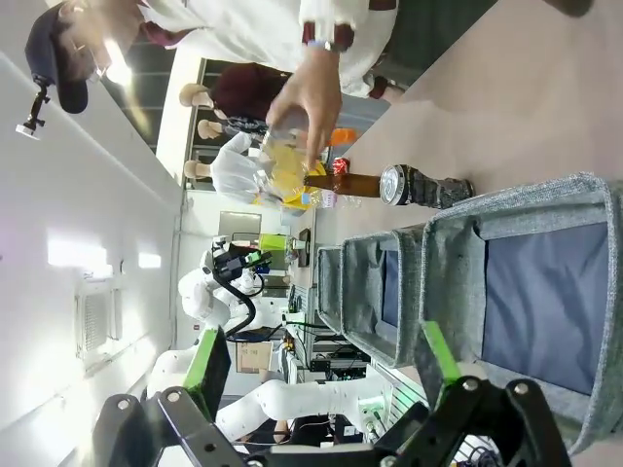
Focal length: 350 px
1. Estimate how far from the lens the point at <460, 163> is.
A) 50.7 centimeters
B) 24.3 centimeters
A
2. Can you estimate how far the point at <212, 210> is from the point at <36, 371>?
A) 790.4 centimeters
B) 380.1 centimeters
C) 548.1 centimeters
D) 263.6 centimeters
B
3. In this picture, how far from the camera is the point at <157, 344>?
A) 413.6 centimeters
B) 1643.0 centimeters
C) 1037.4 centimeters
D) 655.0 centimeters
A
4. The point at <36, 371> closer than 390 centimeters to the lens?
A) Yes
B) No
A
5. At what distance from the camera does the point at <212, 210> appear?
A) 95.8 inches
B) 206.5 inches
B
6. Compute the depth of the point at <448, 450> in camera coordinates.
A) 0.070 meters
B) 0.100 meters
A
